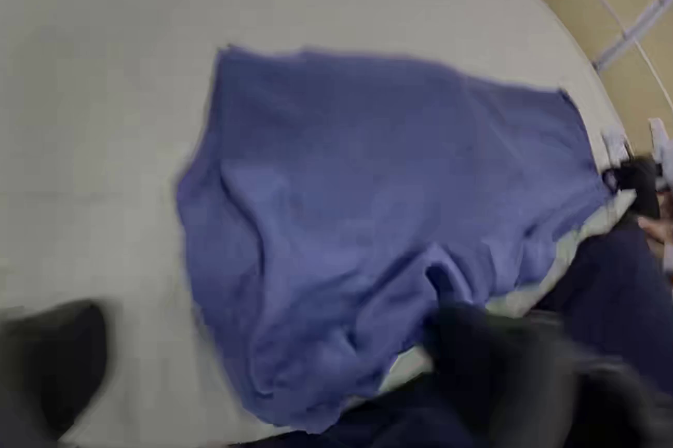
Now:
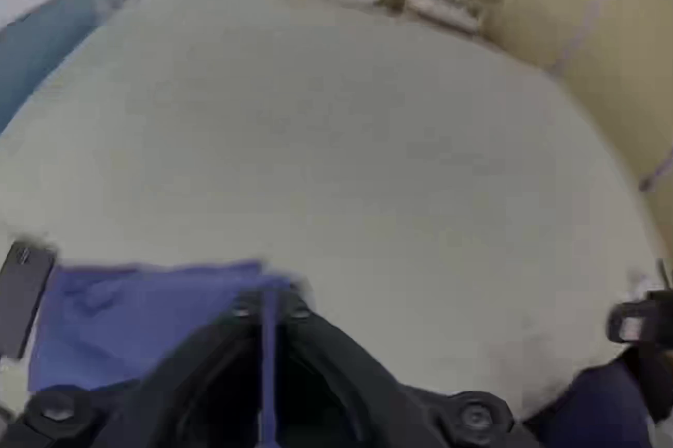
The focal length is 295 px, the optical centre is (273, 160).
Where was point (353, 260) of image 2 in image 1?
[199, 35]
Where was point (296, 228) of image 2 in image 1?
[107, 4]
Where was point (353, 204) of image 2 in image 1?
out of view
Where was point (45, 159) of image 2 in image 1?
out of view
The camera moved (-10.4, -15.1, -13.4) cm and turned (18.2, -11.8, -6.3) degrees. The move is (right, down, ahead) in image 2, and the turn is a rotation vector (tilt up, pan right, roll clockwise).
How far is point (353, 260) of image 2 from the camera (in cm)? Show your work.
Match in image 1: (199, 35)
Lens distortion: too large to triangulate
Estimated depth ≈ 34.9 cm
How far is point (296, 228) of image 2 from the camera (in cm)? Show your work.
Match in image 1: (107, 4)
Lens distortion: too large to triangulate
Estimated depth ≈ 36.9 cm
